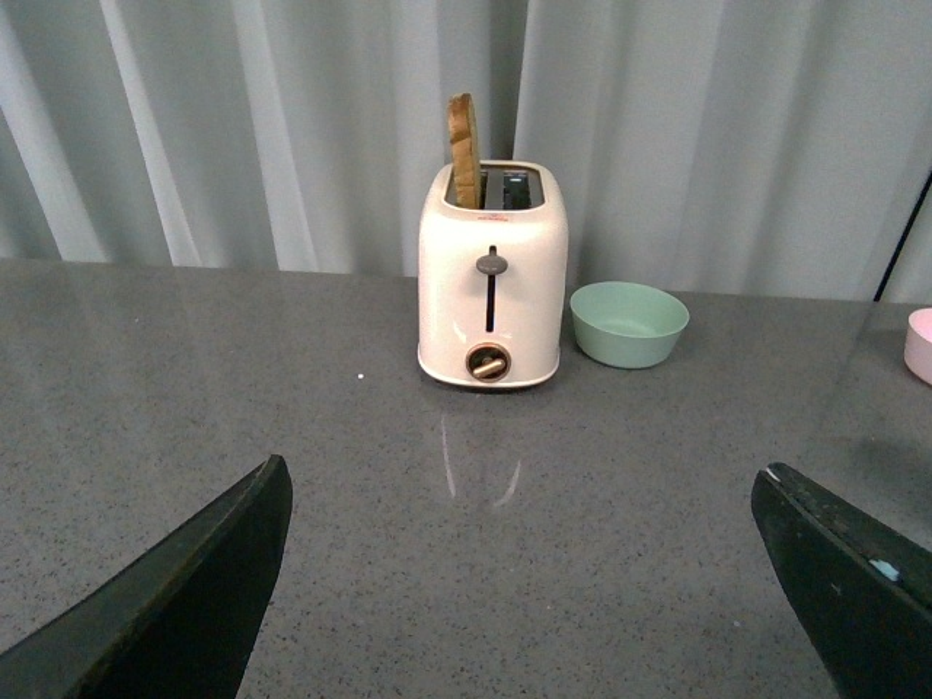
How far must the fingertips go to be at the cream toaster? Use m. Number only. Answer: 0.360
